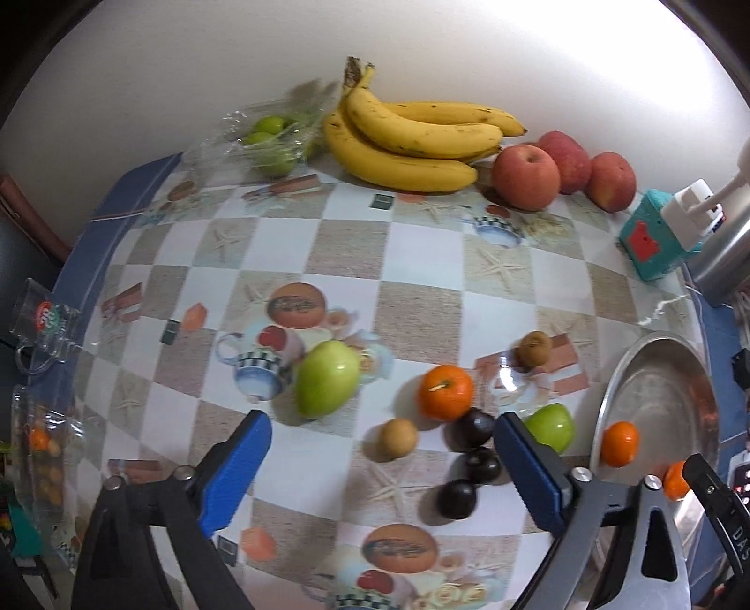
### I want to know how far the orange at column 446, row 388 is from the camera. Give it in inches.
Looks like 6.7 inches.

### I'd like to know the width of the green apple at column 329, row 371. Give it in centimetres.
Close to 4.0 centimetres.

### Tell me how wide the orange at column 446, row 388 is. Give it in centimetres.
About 3.4 centimetres across.

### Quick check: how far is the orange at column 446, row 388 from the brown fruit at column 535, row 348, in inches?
Close to 2.9 inches.

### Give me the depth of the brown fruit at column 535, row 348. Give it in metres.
Its depth is about 0.185 metres.

